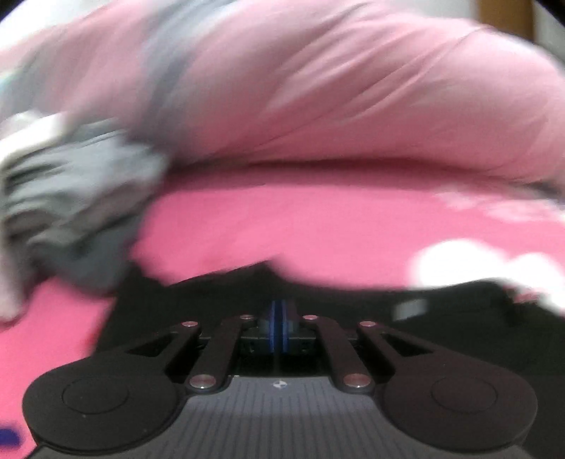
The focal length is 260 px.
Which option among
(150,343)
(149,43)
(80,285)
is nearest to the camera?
(150,343)

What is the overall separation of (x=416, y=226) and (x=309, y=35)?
20.3cm

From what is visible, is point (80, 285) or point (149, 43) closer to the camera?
point (80, 285)

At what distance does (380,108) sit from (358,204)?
0.327 feet

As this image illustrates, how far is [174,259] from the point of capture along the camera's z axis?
0.660 ft

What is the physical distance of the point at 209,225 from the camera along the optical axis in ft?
0.768

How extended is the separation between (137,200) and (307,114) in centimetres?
19.3

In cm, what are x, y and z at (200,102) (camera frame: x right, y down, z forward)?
(-7.7, -13.5, 22.1)

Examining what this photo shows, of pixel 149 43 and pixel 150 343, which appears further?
pixel 149 43

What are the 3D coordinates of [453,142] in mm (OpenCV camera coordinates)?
(199, -114, 238)

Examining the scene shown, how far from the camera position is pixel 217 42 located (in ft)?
0.607

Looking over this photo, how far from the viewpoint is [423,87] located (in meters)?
0.194

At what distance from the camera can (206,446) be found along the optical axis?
0.118ft

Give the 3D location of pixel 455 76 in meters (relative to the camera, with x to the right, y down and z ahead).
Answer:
(0.178, -0.168, 0.182)

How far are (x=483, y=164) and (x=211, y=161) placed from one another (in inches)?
14.08

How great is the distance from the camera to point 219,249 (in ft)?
0.686

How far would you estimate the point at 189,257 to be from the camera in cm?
20.3

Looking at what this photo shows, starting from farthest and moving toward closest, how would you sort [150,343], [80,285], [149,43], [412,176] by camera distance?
[412,176]
[149,43]
[80,285]
[150,343]

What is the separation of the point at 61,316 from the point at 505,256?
1.298 feet

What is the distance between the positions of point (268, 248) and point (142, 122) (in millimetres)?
197

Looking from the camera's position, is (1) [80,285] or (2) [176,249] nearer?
(1) [80,285]

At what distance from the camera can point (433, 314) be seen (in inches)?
5.74

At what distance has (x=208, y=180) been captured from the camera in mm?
301
